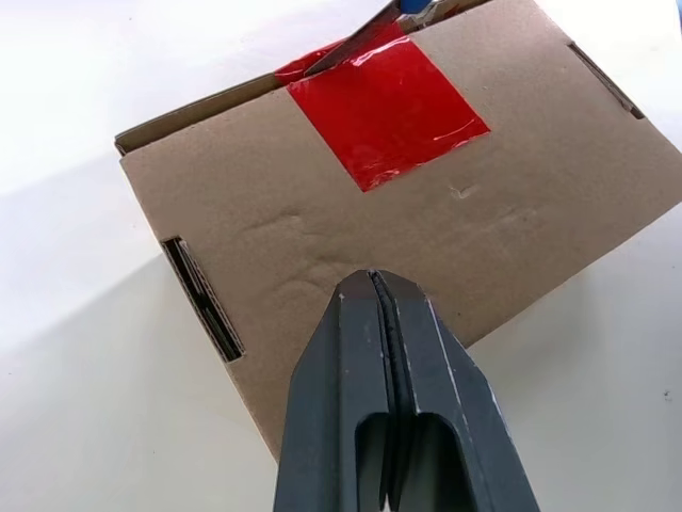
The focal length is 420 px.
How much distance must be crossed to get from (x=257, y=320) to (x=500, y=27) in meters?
0.13

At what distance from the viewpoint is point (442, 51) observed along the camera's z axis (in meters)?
0.14

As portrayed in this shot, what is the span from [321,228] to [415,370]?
55 mm

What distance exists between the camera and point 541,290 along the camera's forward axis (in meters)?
0.11

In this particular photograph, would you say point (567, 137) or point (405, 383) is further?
point (567, 137)

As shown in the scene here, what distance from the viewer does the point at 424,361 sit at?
0.06 m

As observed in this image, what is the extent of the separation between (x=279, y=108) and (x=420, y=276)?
63mm

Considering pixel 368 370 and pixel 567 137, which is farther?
pixel 567 137

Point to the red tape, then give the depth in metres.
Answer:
[386,104], 0.127 metres

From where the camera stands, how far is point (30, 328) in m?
0.15

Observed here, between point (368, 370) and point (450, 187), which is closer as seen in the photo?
point (368, 370)

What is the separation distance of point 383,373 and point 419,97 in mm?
96

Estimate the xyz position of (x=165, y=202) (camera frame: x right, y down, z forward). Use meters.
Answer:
(-0.045, -0.014, 0.109)

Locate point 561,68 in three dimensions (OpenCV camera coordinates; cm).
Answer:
(7.3, -6.2, 13.7)

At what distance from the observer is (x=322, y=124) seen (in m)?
0.12

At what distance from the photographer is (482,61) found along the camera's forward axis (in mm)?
136

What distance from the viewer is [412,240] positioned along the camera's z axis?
11.1 cm

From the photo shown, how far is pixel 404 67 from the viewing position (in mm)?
132
